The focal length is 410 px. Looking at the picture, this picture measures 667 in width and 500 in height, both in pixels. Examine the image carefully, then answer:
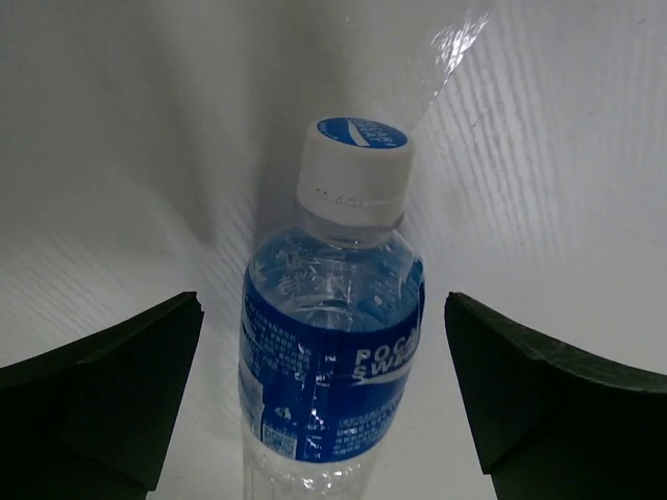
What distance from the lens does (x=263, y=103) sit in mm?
130

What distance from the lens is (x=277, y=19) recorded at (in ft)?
0.382

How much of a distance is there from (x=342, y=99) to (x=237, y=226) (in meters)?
0.061

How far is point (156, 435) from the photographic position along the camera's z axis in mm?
114

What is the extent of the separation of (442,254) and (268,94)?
0.309 feet

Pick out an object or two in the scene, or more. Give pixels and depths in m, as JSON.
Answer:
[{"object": "bottle", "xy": [334, 344], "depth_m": 0.113}]

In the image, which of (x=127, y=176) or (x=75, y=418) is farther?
(x=127, y=176)

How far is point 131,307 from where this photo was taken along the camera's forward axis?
0.175 m

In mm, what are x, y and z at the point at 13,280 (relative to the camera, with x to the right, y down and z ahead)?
(-129, 10, 161)

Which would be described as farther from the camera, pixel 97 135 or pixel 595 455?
pixel 97 135

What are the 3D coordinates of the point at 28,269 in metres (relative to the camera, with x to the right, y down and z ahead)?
(-0.121, 0.005, 0.159)

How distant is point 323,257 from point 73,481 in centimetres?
7.6

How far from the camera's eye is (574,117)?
141 millimetres

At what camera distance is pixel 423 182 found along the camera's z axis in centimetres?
15.2

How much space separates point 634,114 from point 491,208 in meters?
0.057

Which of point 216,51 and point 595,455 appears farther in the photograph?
point 216,51

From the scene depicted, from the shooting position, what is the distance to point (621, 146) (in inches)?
5.88

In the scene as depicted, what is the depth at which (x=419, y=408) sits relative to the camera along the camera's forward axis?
0.238 meters
